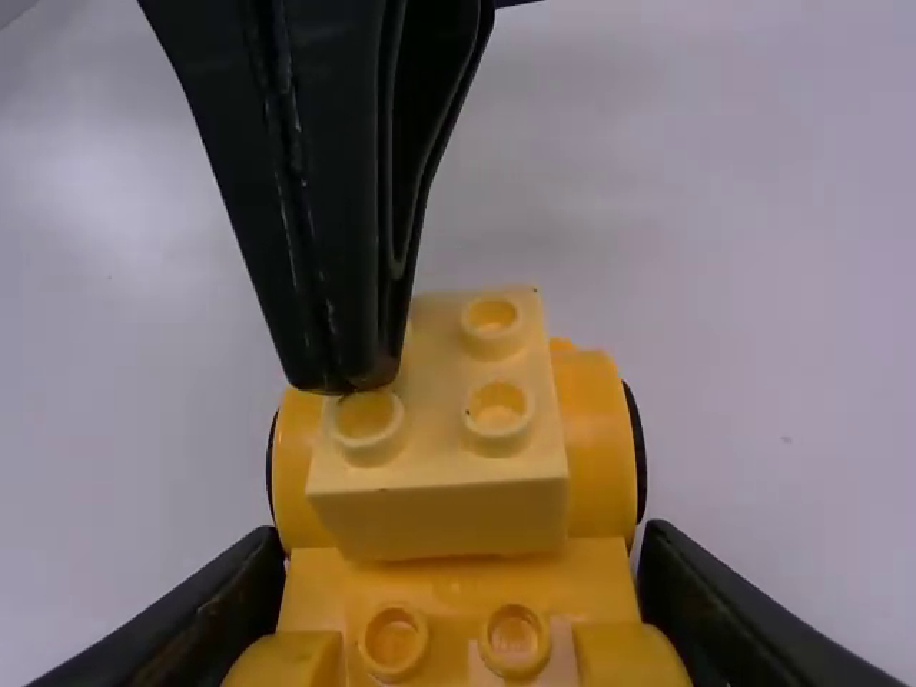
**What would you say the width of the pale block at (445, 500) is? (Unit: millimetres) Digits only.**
33

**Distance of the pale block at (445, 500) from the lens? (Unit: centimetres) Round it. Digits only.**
7

